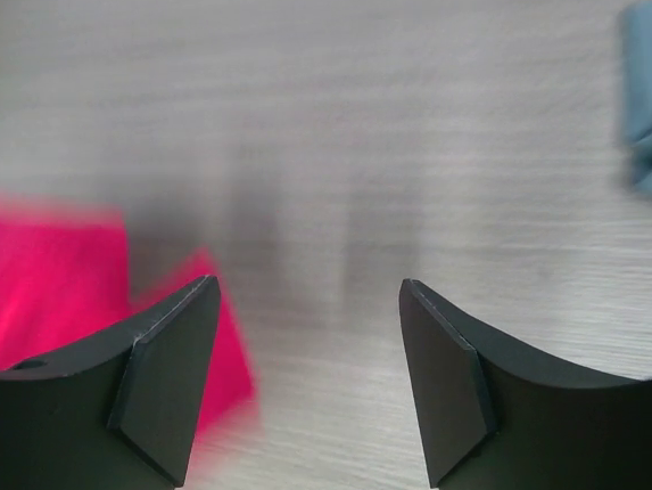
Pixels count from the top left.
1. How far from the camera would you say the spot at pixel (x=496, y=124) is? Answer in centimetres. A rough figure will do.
28
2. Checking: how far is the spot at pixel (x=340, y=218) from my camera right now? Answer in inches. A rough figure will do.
12
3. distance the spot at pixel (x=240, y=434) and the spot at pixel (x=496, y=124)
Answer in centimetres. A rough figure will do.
27
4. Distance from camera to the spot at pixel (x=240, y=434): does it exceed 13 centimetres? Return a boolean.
True
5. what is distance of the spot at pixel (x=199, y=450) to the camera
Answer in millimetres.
323
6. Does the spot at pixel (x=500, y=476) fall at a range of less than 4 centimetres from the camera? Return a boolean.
False
